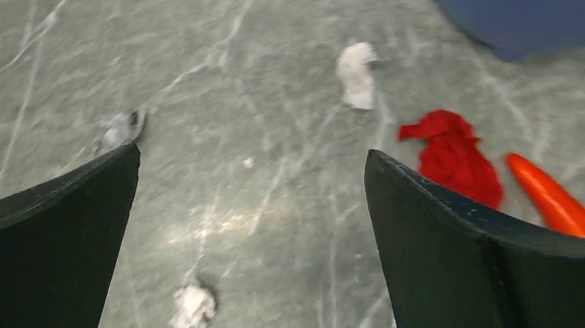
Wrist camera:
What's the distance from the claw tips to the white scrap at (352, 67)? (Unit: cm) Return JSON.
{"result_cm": 26.9}
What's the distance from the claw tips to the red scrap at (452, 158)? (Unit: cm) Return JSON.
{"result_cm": 26.5}
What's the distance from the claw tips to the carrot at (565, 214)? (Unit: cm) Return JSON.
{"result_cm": 32.9}
